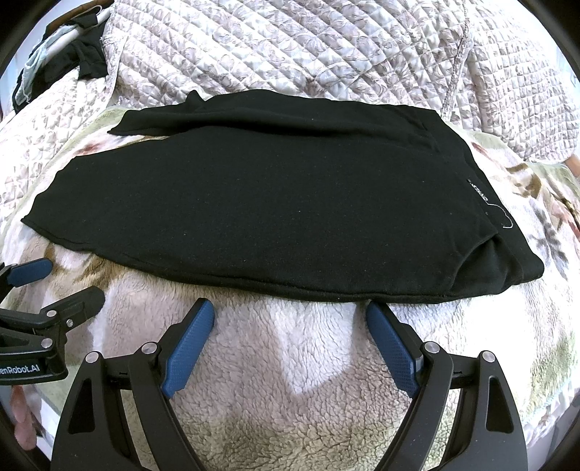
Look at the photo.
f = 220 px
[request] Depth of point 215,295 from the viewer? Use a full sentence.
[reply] The camera sees point 215,295 at a depth of 11.2 cm.
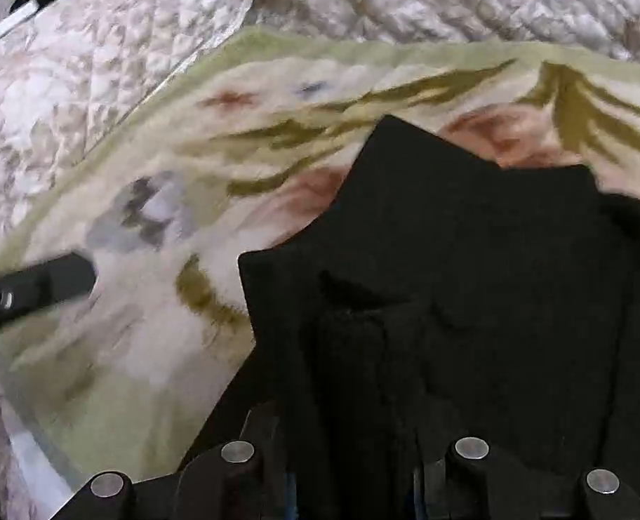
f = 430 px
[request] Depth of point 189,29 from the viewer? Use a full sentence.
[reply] The camera sees point 189,29 at a depth of 44.5 cm.
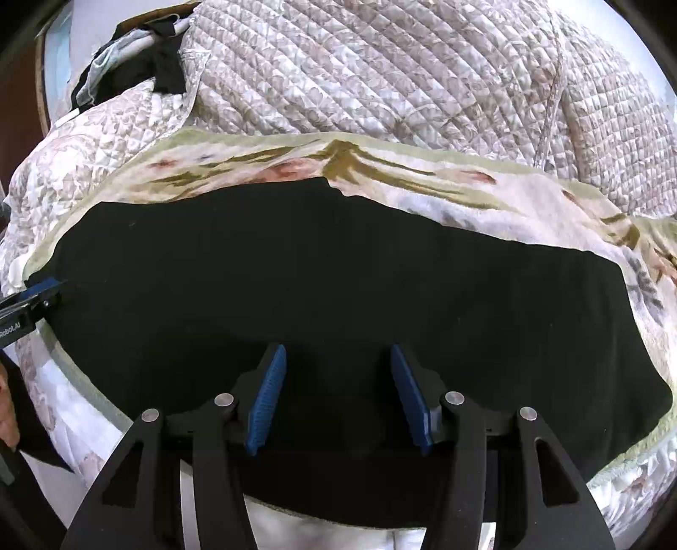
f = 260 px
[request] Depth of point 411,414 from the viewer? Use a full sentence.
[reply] The camera sees point 411,414 at a depth of 8.1 cm.
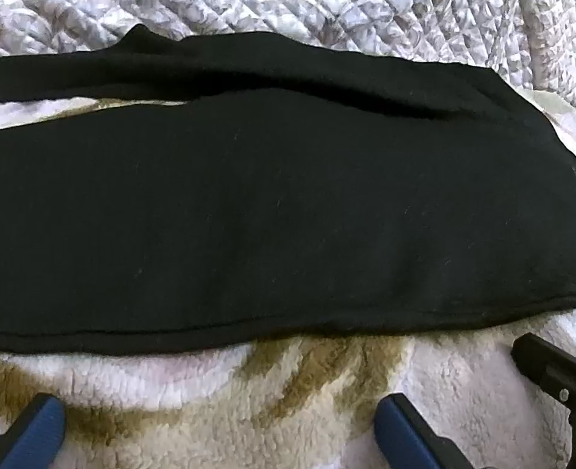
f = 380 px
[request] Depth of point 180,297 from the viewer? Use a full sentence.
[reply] The camera sees point 180,297 at a depth of 11.9 cm.
